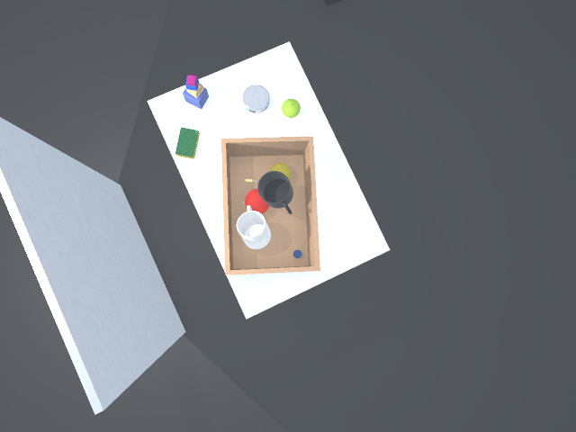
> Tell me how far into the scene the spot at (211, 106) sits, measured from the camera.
approximately 1.44 meters
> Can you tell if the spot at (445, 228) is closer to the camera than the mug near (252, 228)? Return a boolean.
false
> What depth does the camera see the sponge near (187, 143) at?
approximately 1.39 meters
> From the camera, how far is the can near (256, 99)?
approximately 1.42 meters
